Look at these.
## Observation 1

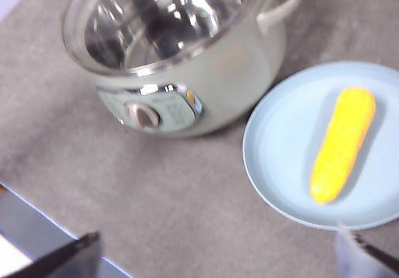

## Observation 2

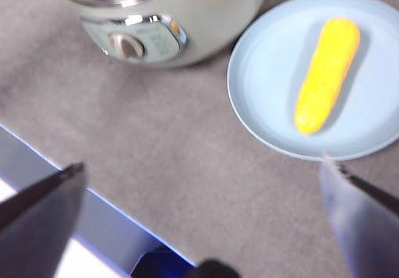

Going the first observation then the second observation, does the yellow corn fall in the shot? No
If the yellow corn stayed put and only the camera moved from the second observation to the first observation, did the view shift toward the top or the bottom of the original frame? The top
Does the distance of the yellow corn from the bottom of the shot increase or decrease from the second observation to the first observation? Decrease
